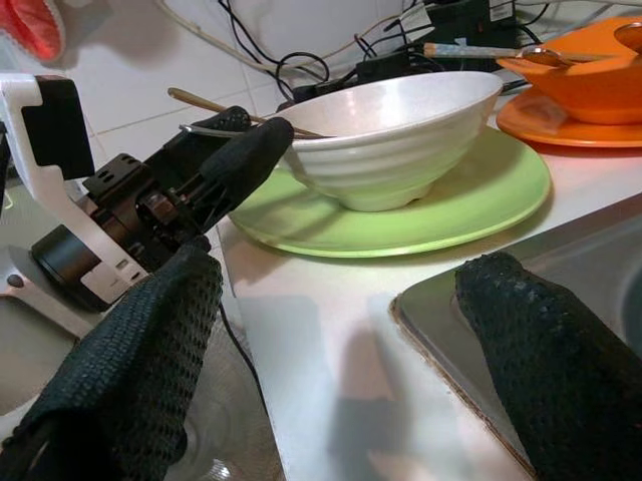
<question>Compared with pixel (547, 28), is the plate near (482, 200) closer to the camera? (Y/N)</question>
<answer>Y</answer>
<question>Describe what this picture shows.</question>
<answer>A robot gripper with dark textured fingers is held over a white counter beside a sink, while another robot arm reaches to a white bowl on a green plate, with an orange bowl and plate and some black cables behind.</answer>
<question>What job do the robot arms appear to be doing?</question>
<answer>They appear to be handling dishes next to a sink, with one arm gripping at the rim of a bowl.</answer>
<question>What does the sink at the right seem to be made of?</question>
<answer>It seems to be made of metal, probably stainless steel.</answer>
